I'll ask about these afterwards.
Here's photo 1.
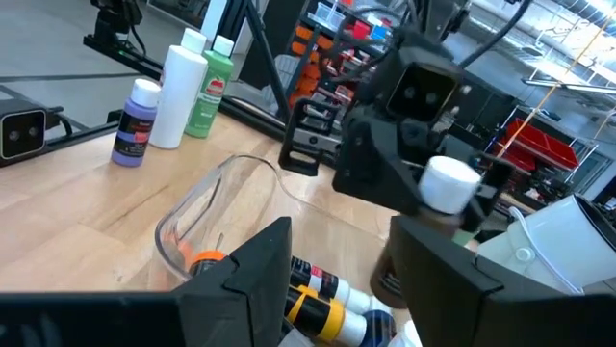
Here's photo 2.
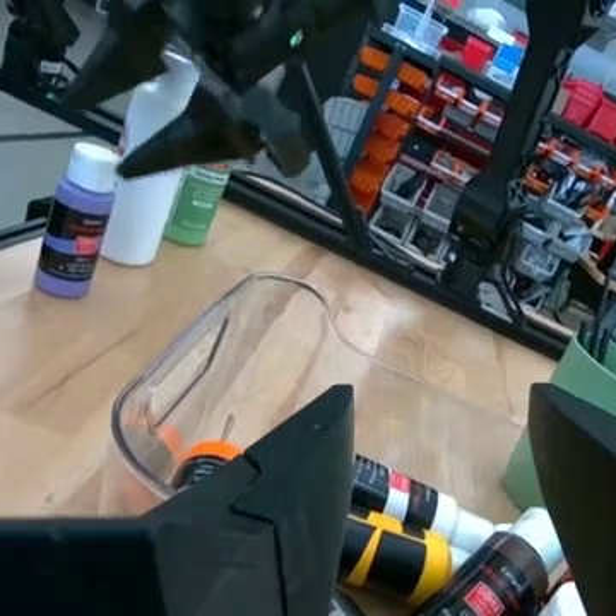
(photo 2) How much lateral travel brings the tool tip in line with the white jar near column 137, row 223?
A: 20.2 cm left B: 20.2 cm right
A
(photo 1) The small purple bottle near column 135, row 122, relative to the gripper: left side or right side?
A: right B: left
B
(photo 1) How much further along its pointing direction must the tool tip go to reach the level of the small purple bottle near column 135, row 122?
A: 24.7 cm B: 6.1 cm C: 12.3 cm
A
